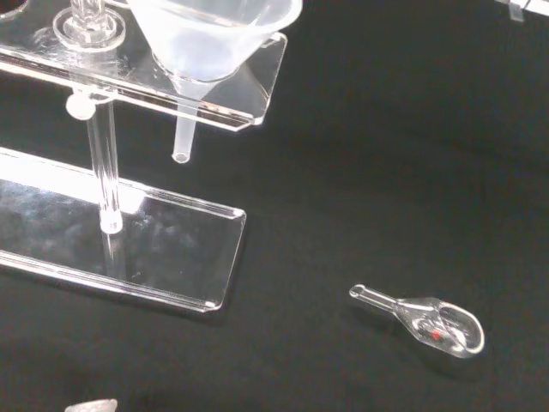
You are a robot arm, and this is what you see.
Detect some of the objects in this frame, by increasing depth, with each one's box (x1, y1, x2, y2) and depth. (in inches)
white plastic piece: [66, 92, 96, 121]; 11.0 in
clear acrylic rack: [0, 0, 287, 312]; 16.2 in

